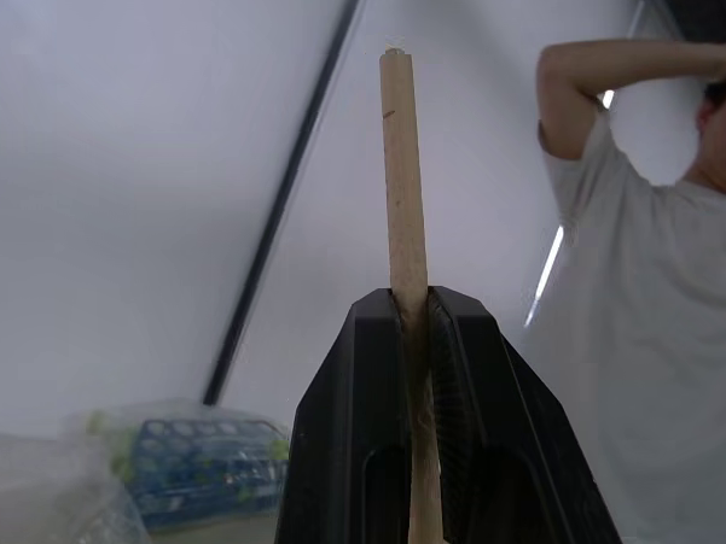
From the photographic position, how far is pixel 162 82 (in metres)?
0.801

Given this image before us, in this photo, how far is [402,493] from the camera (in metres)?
0.061

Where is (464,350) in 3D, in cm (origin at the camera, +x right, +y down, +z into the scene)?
(1.5, 1.2, 7.1)

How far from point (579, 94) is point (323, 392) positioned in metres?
0.746

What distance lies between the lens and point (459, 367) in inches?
2.73

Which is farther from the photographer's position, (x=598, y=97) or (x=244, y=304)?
(x=244, y=304)

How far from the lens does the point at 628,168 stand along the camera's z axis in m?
0.740

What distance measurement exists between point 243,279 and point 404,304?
97.9 centimetres

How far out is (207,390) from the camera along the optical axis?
1.054 metres

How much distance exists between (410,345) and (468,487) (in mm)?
32

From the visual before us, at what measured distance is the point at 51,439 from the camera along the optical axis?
0.543 m

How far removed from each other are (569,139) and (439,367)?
73.1 centimetres

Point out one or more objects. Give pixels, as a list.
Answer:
- white shirt (656,340)

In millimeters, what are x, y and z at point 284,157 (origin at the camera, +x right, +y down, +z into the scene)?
(-167, -244, 1018)

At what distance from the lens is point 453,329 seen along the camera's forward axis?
76 mm

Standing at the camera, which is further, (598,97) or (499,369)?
(598,97)

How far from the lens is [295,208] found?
1.068 metres
